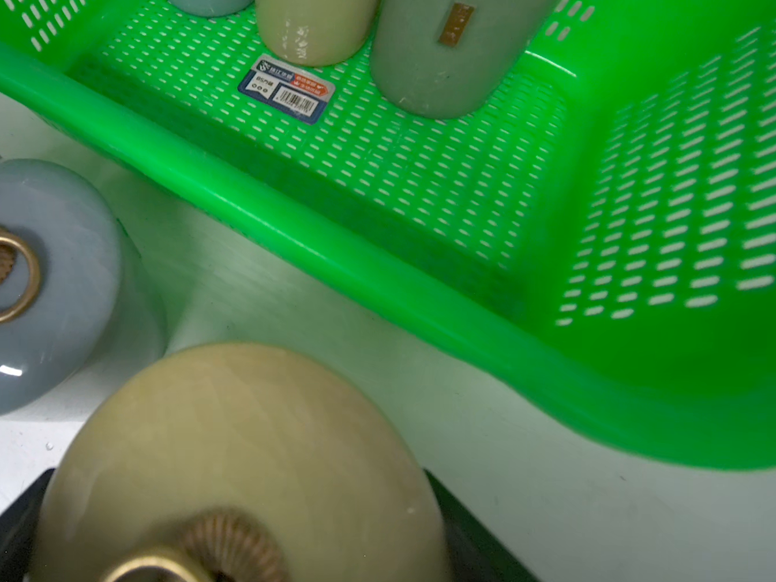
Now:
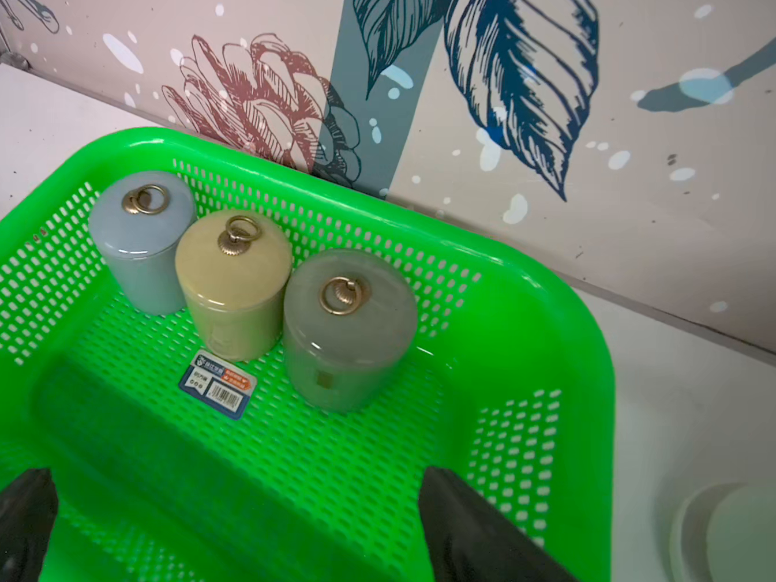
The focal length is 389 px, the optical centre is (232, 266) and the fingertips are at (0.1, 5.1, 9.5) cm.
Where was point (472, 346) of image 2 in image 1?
[624, 33]
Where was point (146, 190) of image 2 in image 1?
out of view
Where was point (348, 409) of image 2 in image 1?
[450, 114]
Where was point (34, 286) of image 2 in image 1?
out of view
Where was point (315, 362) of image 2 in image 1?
out of view
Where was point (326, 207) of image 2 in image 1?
out of view
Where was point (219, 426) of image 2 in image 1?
[290, 129]
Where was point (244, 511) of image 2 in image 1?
[323, 211]
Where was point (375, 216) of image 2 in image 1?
out of view
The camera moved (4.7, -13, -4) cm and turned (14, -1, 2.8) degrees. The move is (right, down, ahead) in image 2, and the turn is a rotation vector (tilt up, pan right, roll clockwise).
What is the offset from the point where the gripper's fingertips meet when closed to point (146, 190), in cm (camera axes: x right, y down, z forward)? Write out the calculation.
Match in image 1: out of view, so can't triangulate
Estimated depth ≈ 28.6 cm
Right of the camera ≈ -6.3 cm
Down from the camera ≈ -5.2 cm
Offset = (right, down, depth) - fingertips = (-6.3, -5.2, 28.6) - (0.1, 5.1, 9.5) = (-6.4, -10.3, 19.1) cm
Is that point where the fingertips would close? no
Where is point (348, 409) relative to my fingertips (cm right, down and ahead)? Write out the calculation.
Match in image 1: (450, 114)
Lens distortion: small, but non-square pixels can throw off triangulation
Estimated depth ≈ 27.6 cm
Right of the camera ≈ 8.2 cm
Down from the camera ≈ 9.5 cm
Offset = (right, down, depth) - fingertips = (8.2, 9.5, 27.6) - (0.1, 5.1, 9.5) = (8.1, 4.4, 18.1) cm
Is that point where the fingertips would close? no
